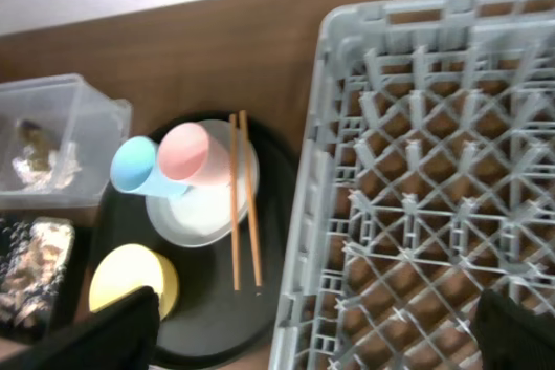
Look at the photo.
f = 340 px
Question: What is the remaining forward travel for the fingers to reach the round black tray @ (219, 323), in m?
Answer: About 0.252 m, forward only.

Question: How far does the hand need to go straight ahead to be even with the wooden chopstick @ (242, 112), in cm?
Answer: I'd say 40.9 cm.

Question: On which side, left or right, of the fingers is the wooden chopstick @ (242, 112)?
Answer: Looks like left.

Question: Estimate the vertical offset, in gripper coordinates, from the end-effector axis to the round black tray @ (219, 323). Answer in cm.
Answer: For the arm to point straight at the round black tray @ (219, 323), its up/down shift in the tool frame is 28.2 cm down.

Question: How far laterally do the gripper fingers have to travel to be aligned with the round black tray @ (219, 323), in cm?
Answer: Looks like 12.7 cm to the left.

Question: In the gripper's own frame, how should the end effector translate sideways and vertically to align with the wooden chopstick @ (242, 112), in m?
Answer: You'd move 0.107 m to the left and 0.043 m down.

